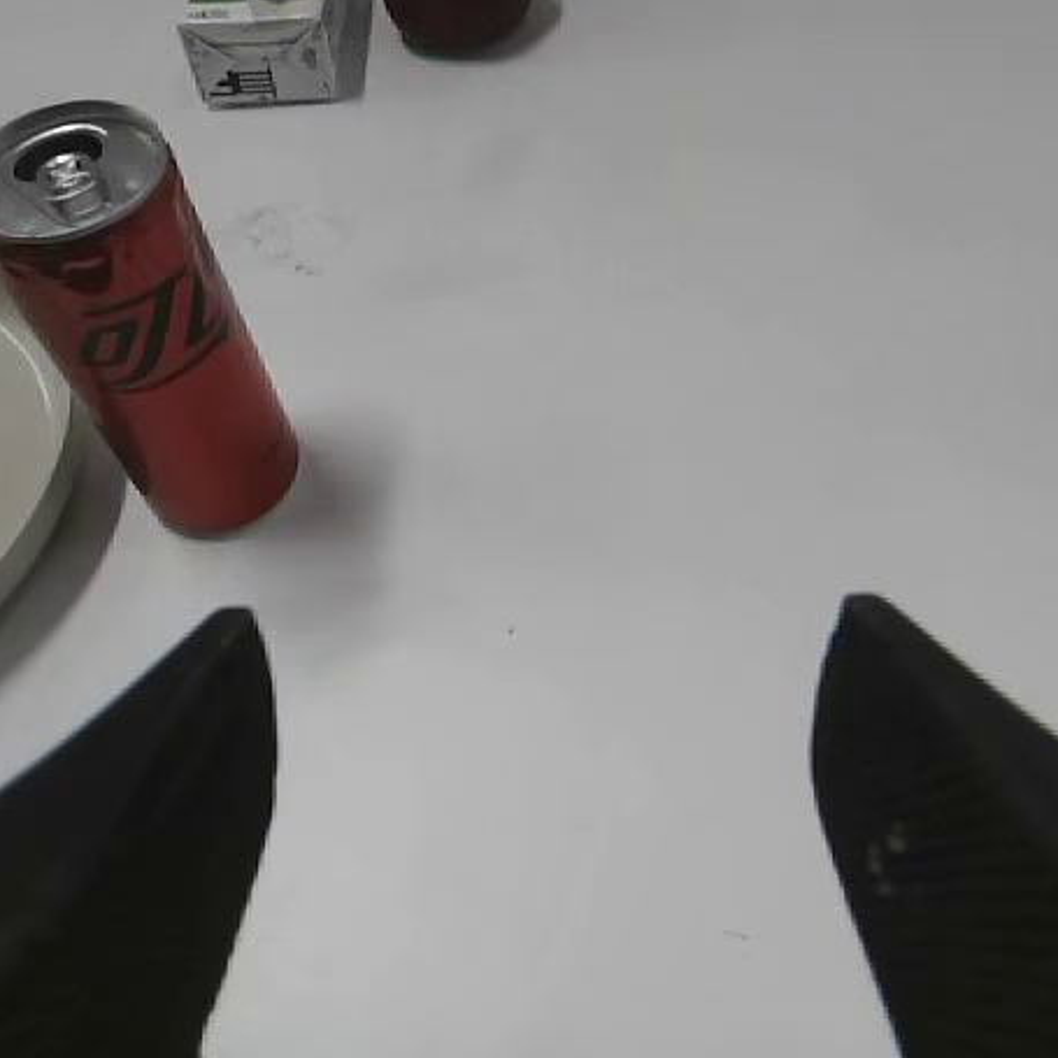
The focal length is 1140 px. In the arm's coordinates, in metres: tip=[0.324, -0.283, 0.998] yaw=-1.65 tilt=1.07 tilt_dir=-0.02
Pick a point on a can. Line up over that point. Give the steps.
Can: pixel (138, 326)
Where the gripper would land: (636, 1054)
Offset right in the picture ≈ -0.122 m
Offset up in the picture ≈ 0.166 m
Picture right, in the arm's axes = (cos(yaw), sin(yaw)) = (cos(-1.65), sin(-1.65)) = (-0.079, -0.997)
Picture up, in the arm's axes = (-sin(yaw), cos(yaw)) = (0.997, -0.079)
Move = offset right · picture right + offset up · picture up = -0.122 · (-0.079, -0.997) + 0.166 · (0.997, -0.079) = (0.175, 0.109) m
Goal = tip + move = (0.324, -0.283) + (0.175, 0.109) = (0.499, -0.174) m
Distance to move = √(0.175² + 0.109²) = 0.206 m
Lined up before the move (within 0.02 m)? 0.206 ≥ 0.02, so no
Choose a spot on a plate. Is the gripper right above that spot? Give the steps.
Plate: pixel (36, 422)
Where the gripper would land: (636, 1054)
Offset right in the picture ≈ -0.203 m
Offset up in the picture ≈ 0.210 m
Picture right, in the arm's axes = (cos(yaw), sin(yaw)) = (cos(-1.65), sin(-1.65)) = (-0.079, -0.997)
Picture up, in the arm's axes = (-sin(yaw), cos(yaw)) = (0.997, -0.079)
Move = offset right · picture right + offset up · picture up = -0.203 · (-0.079, -0.997) + 0.210 · (0.997, -0.079) = (0.225, 0.186) m
Goal = tip + move = (0.324, -0.283) + (0.225, 0.186) = (0.549, -0.097) m
Distance to move = √(0.225² + 0.186²) = 0.292 m
Lined up (within 0.02 m)? 0.292 ≥ 0.02, so no
